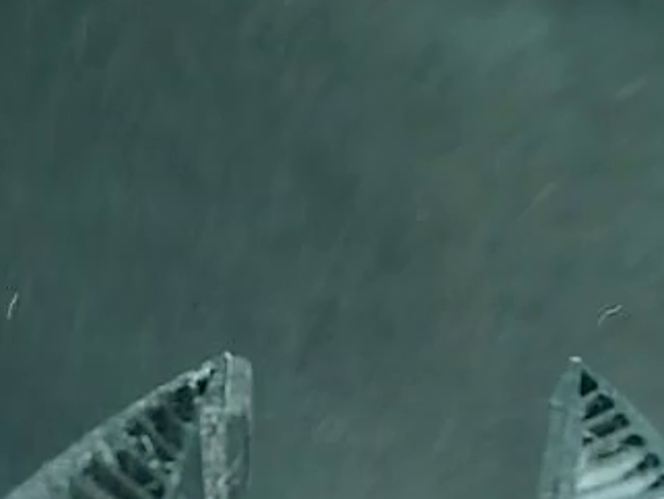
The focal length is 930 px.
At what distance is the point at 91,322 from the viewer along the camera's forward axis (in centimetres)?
25.8

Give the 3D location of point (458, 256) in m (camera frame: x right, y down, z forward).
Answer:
(0.036, 0.002, 0.271)

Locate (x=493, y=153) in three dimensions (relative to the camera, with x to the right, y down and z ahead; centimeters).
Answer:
(4.6, -2.7, 27.0)

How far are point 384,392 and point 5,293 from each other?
11.1 centimetres

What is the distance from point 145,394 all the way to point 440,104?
11.7cm

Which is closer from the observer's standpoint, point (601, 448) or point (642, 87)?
point (601, 448)

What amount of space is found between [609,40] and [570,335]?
8.5cm

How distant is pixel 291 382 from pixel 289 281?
2.9 cm

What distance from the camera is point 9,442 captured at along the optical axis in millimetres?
258

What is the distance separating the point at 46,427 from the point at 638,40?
0.200 metres

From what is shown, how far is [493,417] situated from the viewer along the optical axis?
0.276m

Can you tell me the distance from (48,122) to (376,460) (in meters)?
0.133

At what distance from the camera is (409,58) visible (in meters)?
0.265

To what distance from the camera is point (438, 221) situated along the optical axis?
0.270 m

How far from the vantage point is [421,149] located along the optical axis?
26.7 cm

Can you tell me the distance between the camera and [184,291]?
261 millimetres

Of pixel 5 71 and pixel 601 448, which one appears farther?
pixel 5 71

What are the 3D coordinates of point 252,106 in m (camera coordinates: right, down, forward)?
(-0.022, -0.040, 0.260)

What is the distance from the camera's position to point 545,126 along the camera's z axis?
0.892 feet

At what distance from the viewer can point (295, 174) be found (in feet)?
0.863

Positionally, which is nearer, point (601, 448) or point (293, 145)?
point (601, 448)
